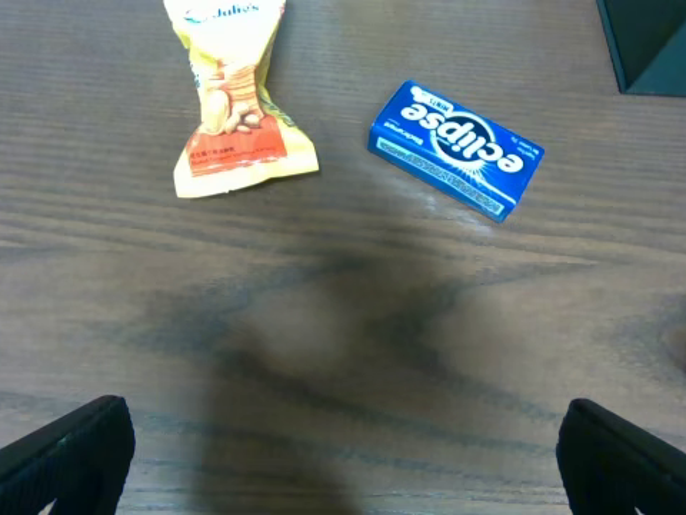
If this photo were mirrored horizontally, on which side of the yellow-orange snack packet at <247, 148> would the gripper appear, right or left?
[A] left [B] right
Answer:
A
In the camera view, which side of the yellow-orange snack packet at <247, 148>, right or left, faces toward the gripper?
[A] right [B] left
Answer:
A
